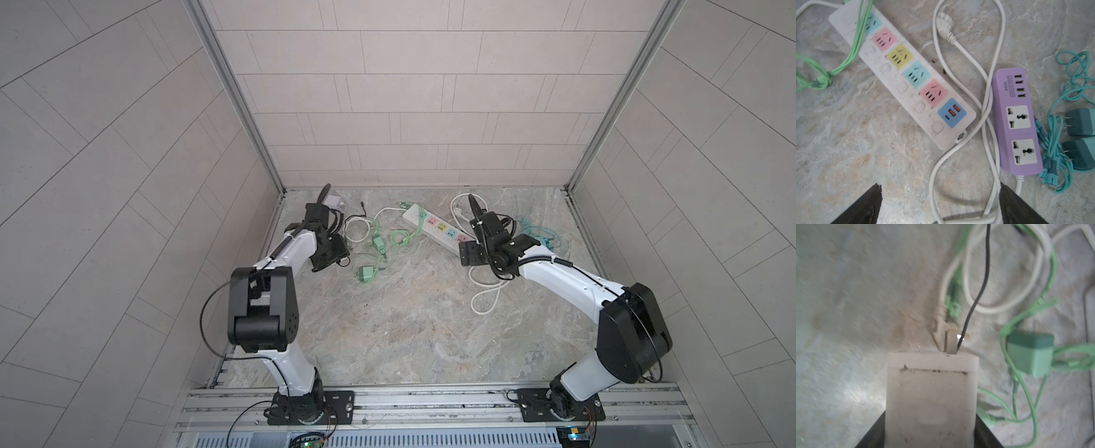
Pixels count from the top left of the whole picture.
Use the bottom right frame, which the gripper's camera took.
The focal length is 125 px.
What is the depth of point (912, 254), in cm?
12.7
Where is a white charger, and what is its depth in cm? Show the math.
Pixel: (931, 389)
Endpoints: (886, 398), (976, 401)
Apparent size = √((976 − 886)² + (401 − 398)²) = 90 px
Actual size ≈ 4.9 cm
Distance = focal length × actual size ÷ apparent size = 125 × 4.9 ÷ 90 = 6.8 cm
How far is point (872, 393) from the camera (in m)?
0.143
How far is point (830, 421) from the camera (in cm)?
13.8
